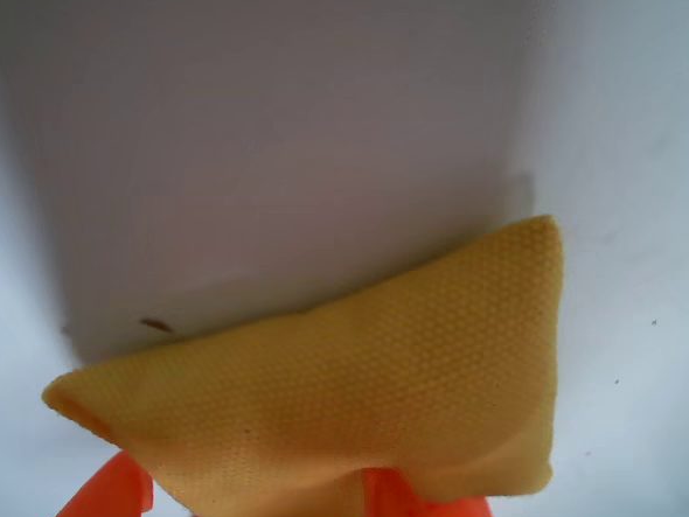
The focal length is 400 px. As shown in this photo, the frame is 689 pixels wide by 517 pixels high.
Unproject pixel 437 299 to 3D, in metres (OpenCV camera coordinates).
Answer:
(0.013, 0.006, 0.057)

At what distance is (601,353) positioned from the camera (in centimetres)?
8.7

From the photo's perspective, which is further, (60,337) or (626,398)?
(626,398)

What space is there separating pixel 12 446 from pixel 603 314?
0.402 feet

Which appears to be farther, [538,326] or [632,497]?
[632,497]

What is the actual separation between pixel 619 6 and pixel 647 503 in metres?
0.214

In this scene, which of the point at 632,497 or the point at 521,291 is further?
the point at 632,497

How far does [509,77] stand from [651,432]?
4.95 inches

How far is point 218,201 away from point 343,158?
1.6 cm

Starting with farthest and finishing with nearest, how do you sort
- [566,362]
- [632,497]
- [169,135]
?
[632,497], [566,362], [169,135]

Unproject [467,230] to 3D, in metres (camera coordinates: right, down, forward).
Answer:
(0.017, -0.004, 0.058)

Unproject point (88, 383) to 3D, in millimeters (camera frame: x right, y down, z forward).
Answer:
(-39, 19, 61)

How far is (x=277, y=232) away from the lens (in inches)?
2.12

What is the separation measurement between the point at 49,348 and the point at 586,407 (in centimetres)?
11.8

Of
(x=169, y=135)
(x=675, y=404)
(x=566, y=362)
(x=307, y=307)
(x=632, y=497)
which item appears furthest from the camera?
(x=632, y=497)

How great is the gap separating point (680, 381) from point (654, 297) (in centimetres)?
4.2

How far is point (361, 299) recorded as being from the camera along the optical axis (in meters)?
0.062

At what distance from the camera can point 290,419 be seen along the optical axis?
5.7 cm

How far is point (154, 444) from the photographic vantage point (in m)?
0.058

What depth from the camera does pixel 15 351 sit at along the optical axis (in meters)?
0.064

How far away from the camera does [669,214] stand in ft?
0.203

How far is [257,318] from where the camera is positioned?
0.212 feet

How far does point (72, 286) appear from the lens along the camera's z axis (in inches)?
2.19
